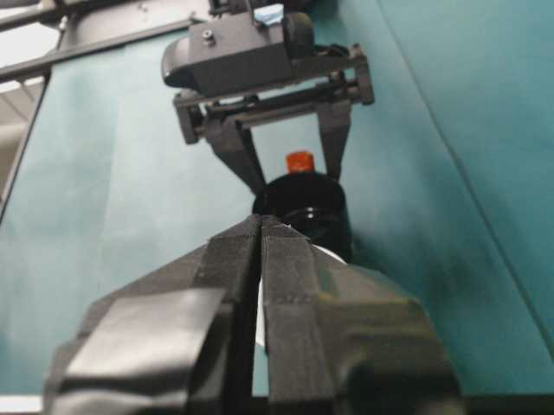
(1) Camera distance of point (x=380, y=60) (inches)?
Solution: 24.4
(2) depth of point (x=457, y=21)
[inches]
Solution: 25.3
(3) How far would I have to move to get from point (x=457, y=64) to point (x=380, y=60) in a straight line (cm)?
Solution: 8.7
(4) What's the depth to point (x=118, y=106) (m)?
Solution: 0.673
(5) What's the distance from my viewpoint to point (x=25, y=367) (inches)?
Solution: 17.1
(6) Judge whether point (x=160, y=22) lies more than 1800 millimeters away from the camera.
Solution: no
